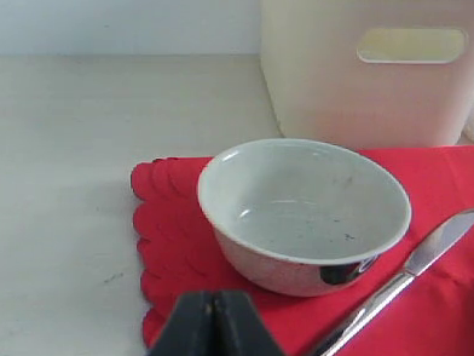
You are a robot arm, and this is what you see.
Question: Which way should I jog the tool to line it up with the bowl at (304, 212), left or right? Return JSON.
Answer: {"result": "right"}

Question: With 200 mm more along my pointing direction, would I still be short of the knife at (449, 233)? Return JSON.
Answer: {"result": true}

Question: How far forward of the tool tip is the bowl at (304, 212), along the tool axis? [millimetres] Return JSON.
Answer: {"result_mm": 269}

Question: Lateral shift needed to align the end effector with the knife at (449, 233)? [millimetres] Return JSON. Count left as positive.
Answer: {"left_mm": -159}

